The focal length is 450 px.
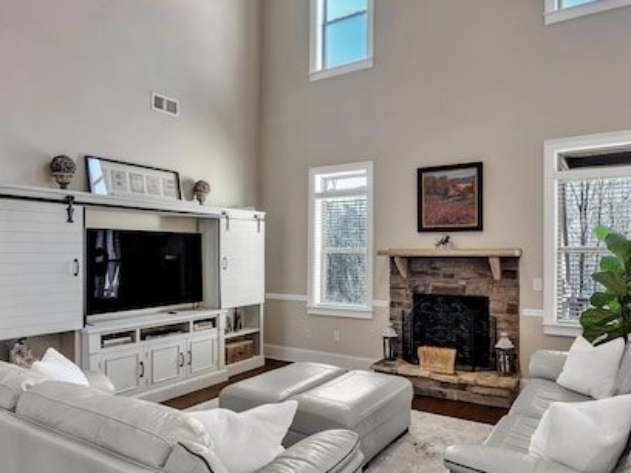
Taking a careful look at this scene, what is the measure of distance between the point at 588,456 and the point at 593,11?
4.24m

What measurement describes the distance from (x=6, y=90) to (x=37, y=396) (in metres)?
3.37

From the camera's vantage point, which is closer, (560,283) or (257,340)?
(560,283)

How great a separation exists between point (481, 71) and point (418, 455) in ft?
12.7

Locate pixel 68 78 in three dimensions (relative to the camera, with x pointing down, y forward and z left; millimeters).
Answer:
(-1463, 4530, 2268)

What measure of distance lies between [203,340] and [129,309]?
822 mm

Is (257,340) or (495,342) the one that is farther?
(257,340)

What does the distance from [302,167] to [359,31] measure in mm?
1861

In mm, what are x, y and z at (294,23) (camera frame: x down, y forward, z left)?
(-2850, 6277, 246)

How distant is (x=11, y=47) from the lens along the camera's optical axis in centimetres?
414

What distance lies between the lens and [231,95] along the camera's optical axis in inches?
241

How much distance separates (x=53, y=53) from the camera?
14.5 feet

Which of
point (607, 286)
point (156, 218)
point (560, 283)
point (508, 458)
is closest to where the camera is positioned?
point (508, 458)

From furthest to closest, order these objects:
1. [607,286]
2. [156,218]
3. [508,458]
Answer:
[156,218] → [607,286] → [508,458]

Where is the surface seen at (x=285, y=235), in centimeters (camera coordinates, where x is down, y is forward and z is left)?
(0, 618, 38)

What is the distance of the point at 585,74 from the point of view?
13.6ft

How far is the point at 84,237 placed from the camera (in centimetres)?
416

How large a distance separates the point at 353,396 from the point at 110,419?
6.21ft

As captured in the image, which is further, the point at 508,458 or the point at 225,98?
the point at 225,98

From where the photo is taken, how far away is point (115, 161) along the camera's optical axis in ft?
15.8

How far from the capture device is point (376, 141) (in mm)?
5447

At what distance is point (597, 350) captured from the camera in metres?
2.94

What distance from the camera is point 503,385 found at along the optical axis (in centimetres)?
408
